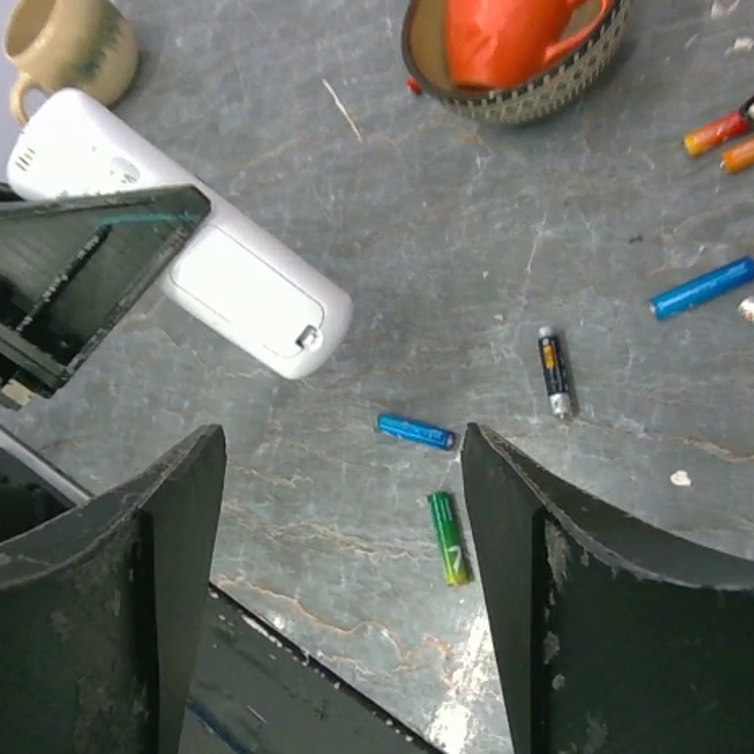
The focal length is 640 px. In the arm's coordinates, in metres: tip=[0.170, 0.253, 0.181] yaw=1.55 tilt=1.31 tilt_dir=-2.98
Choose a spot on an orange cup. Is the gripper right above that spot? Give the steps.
Orange cup: pixel (506, 23)
Where the gripper would land: (555, 519)
Error right in the image ≈ 0.025 m, ignoring height (the point only appears left of the landing spot because of the viewpoint)
Error up in the image ≈ 0.218 m
Image right, in the arm's axes = (cos(yaw), sin(yaw)) = (cos(1.55), sin(1.55)) = (0.021, 1.000)
Image up, in the arm's axes = (-sin(yaw), cos(yaw)) = (-1.000, 0.021)
Move = error right × image right + error up × image up = 0.025 × (0.021, 1.000) + 0.218 × (-1.000, 0.021) = (-0.217, 0.030) m
Target = tip + move = (0.170, 0.253) + (-0.217, 0.030) = (-0.047, 0.283) m
Length of the move = √((-0.217)² + 0.030²) = 0.219 m
Lined up (within 0.02 m)? 0.219 ≥ 0.02, so no
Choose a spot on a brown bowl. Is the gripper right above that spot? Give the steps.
Brown bowl: pixel (532, 101)
Where the gripper would land: (555, 519)
Error right in the image ≈ 0.028 m, ignoring height (the point only appears left of the landing spot because of the viewpoint)
Error up in the image ≈ 0.181 m
Image right, in the arm's axes = (cos(yaw), sin(yaw)) = (cos(1.55), sin(1.55)) = (0.021, 1.000)
Image up, in the arm's axes = (-sin(yaw), cos(yaw)) = (-1.000, 0.021)
Move = error right × image right + error up × image up = 0.028 × (0.021, 1.000) + 0.181 × (-1.000, 0.021) = (-0.180, 0.032) m
Target = tip + move = (0.170, 0.253) + (-0.180, 0.032) = (-0.010, 0.285) m
Length of the move = √((-0.180)² + 0.032²) = 0.183 m
Lined up (within 0.02 m)? 0.183 ≥ 0.02, so no
